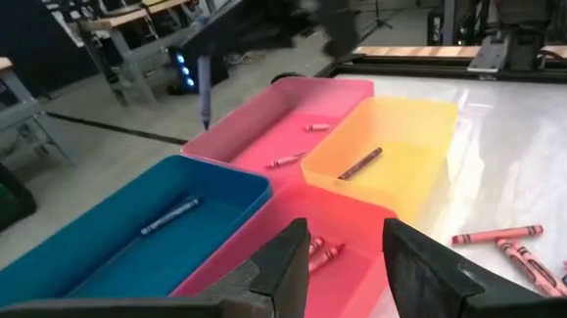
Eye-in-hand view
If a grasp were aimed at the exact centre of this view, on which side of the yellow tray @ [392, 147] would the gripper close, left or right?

left

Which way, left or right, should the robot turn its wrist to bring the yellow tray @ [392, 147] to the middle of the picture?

right

